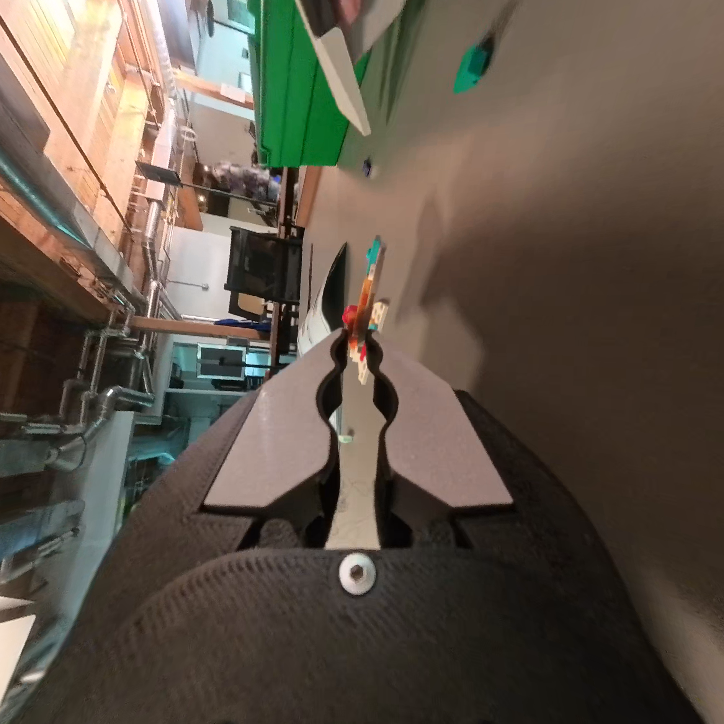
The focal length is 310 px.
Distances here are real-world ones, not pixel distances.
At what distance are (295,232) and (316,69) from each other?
3.81 m

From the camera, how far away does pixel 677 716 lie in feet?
0.13

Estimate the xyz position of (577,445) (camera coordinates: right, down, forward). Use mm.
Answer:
(54, 21, 77)

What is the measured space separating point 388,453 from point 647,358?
59mm

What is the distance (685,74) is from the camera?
0.208 feet

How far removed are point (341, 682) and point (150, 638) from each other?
27 millimetres

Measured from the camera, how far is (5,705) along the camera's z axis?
2413mm

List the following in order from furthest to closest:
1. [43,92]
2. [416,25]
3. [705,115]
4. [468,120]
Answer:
1. [43,92]
2. [416,25]
3. [468,120]
4. [705,115]

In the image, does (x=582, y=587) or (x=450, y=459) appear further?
(x=450, y=459)

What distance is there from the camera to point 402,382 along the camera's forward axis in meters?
0.10

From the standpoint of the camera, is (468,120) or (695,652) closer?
(695,652)

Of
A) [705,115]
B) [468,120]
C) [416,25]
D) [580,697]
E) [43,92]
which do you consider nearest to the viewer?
[580,697]

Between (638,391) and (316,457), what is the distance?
0.07m

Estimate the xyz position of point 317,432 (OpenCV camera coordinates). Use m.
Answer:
(-0.012, 0.019, 0.081)

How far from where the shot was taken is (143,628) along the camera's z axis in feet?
0.14

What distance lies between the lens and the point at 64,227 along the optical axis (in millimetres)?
3007

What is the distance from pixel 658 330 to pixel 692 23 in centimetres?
6.2

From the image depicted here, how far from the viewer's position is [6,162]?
90.40 inches

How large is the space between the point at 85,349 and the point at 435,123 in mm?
5526

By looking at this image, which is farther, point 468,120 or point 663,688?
point 468,120

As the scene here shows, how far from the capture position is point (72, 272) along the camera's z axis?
4.04 m

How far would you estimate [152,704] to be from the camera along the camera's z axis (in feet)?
0.12

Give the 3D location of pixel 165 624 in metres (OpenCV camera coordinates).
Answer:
(-0.028, 0.038, 0.044)
